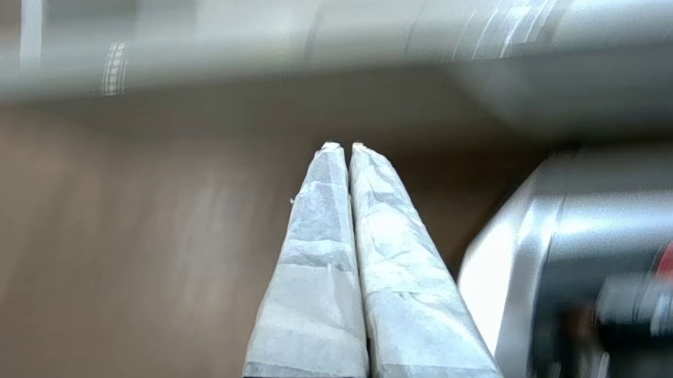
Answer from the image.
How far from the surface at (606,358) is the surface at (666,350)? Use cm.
My estimate is 6.4 cm.

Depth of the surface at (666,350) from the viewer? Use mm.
The depth is 589 mm.

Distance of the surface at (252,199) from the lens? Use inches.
Around 33.9 in.

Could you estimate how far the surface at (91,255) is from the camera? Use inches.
Around 33.9 in.

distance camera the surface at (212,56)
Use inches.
It's 10.4 in away.

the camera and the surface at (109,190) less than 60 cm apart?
nope

